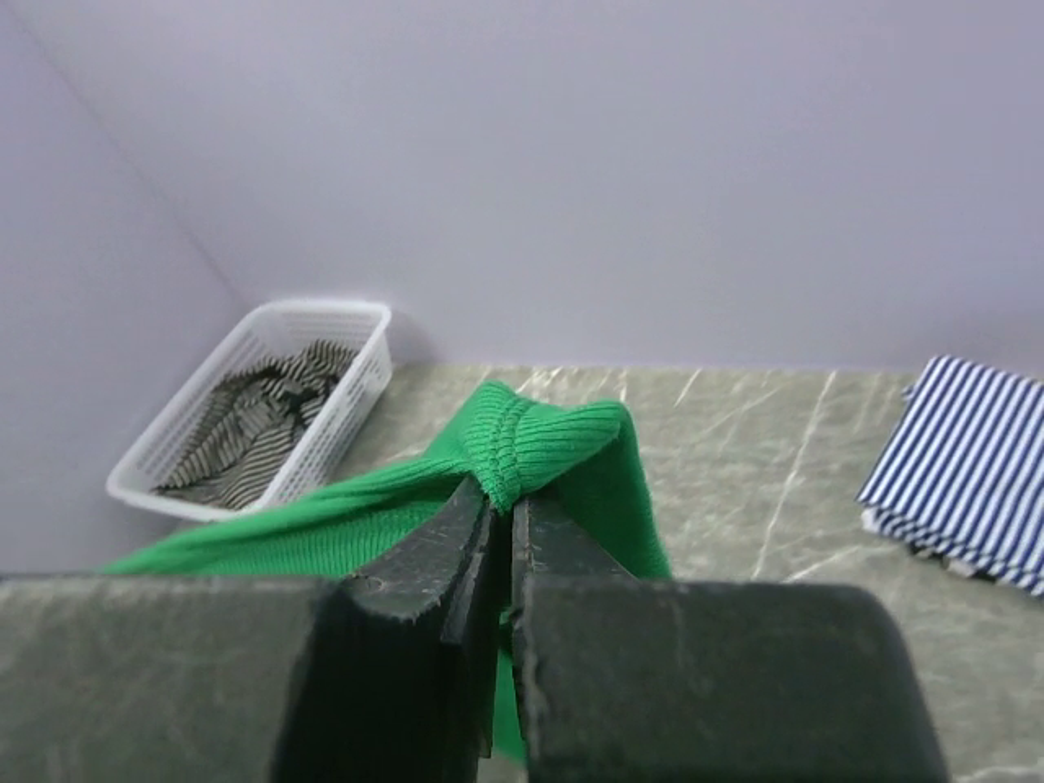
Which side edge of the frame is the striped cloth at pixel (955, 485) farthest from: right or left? Left
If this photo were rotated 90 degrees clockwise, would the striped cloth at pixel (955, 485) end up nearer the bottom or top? Bottom
